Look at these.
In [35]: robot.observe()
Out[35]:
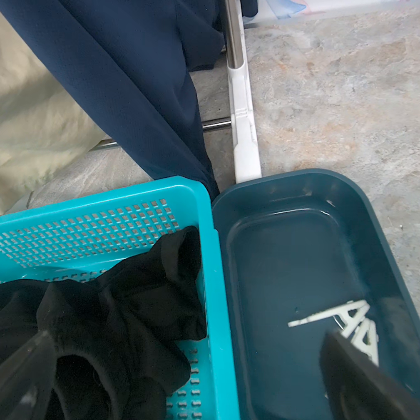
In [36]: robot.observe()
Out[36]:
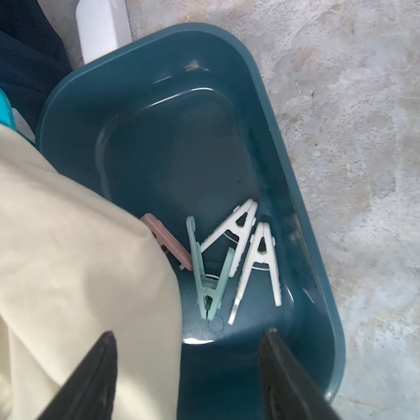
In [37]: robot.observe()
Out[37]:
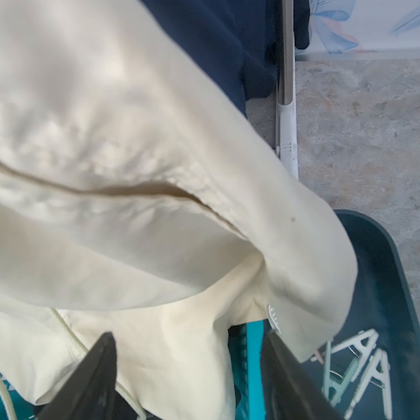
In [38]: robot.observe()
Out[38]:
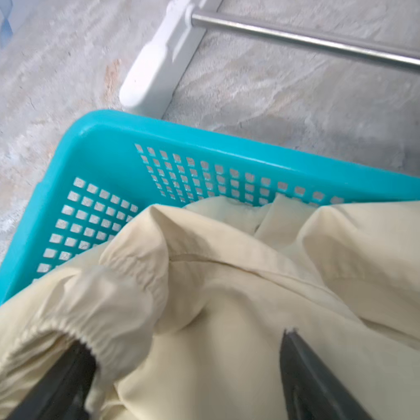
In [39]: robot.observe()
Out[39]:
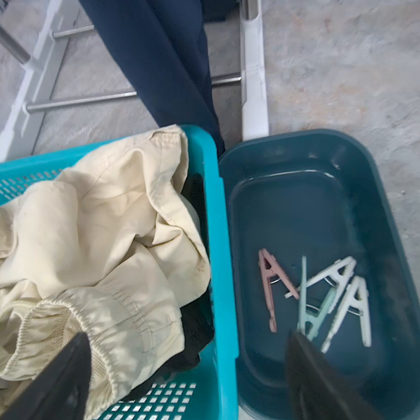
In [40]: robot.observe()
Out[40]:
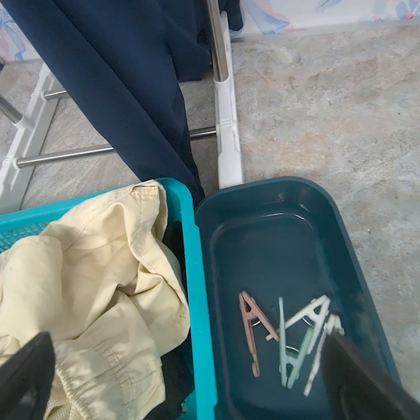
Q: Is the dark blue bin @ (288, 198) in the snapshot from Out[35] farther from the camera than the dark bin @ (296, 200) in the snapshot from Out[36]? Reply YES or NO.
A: YES
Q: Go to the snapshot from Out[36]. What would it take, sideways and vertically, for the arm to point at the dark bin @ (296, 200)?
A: 2.3 inches to the right, 0.3 inches up
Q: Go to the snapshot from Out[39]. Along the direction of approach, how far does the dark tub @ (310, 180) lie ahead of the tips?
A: approx. 9.9 inches
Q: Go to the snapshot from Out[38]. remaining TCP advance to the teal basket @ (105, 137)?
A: approx. 5.5 inches
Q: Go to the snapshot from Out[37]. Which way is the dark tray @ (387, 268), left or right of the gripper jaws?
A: right
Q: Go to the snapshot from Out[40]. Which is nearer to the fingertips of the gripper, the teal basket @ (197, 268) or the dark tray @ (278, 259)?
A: the teal basket
